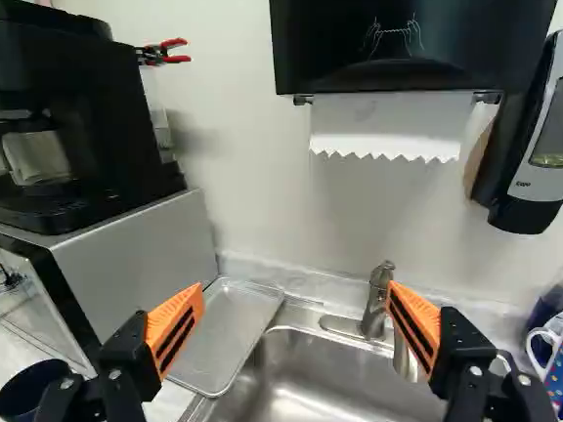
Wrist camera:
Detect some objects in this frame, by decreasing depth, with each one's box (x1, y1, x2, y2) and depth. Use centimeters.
metal baking tray: [167, 277, 283, 398], 64.4 cm
metal faucet: [360, 260, 396, 340], 52.8 cm
white paper towel: [310, 92, 472, 162], 29.0 cm

